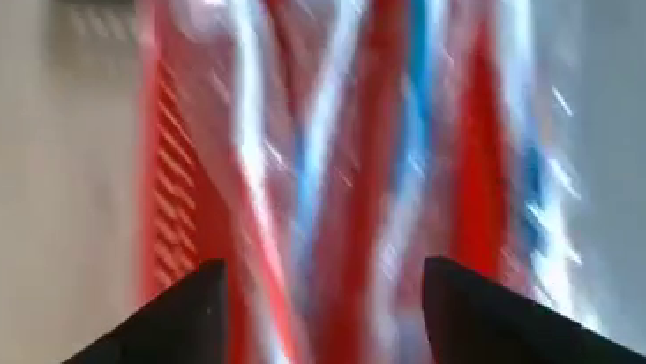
the spot at pixel (249, 311) camera depth: 16 cm.
3D distance between the spot at pixel (277, 149) and the spot at pixel (45, 9): 12 cm.
nearest pick (the spot at pixel (247, 267), the spot at pixel (99, 135)): The spot at pixel (247, 267).
distance the spot at pixel (458, 71) to the spot at pixel (247, 267): 8 cm.
